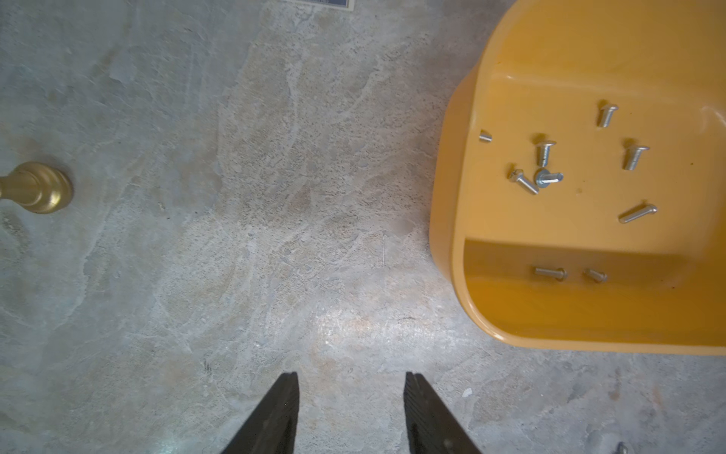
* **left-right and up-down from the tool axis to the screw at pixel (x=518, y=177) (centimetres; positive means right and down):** 11.8, -4.2
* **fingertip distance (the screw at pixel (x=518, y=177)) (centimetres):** 17.2
